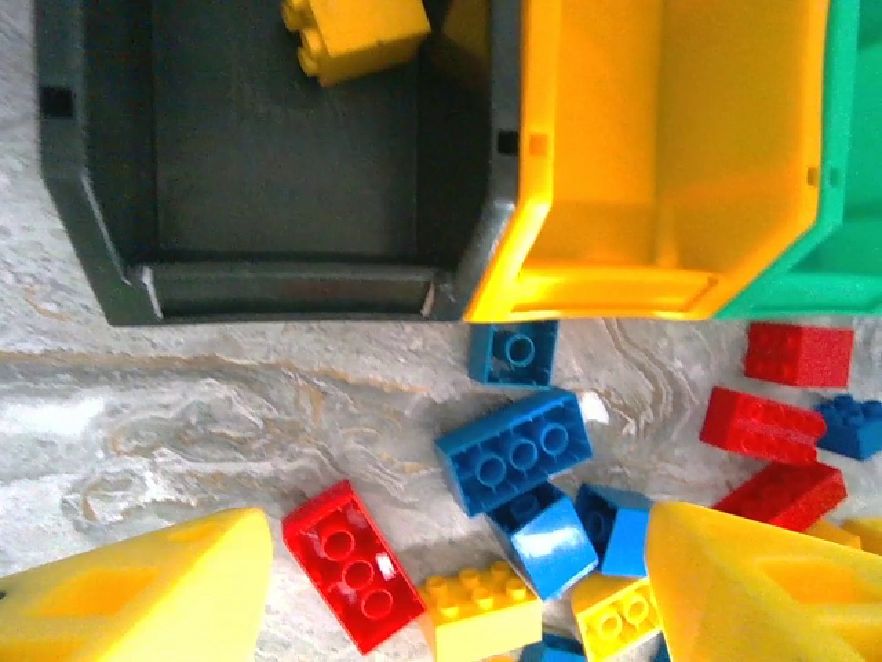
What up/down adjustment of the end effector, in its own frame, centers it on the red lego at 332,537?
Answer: down: 9.4 centimetres
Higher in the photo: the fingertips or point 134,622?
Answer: the fingertips
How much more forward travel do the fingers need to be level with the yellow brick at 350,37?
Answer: approximately 13.9 centimetres
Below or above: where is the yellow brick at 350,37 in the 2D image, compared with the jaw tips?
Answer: above
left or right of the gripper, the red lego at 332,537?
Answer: left
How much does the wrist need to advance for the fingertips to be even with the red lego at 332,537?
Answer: approximately 8.9 centimetres
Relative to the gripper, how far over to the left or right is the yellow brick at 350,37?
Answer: left: 3.6 centimetres
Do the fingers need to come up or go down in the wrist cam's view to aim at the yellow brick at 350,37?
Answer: up
